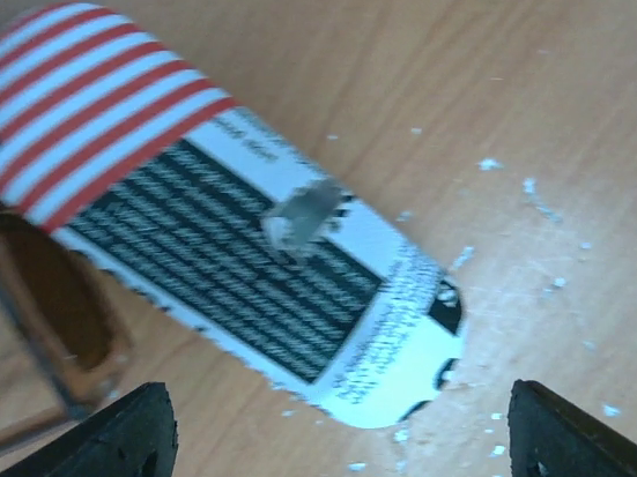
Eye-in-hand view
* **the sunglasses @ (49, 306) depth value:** 12.4cm
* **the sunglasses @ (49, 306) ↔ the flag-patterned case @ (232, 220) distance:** 5.6cm
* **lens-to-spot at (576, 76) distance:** 15.5cm
